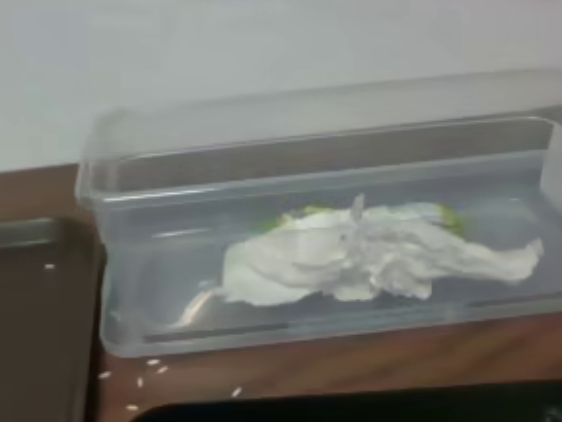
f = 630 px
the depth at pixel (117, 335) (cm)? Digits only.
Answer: 36.7
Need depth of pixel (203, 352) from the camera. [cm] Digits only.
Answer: 35.9
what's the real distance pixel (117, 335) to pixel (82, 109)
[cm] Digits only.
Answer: 28.8
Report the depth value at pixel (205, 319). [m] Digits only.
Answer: 0.373
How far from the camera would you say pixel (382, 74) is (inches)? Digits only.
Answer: 24.5
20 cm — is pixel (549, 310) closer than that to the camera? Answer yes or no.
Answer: no
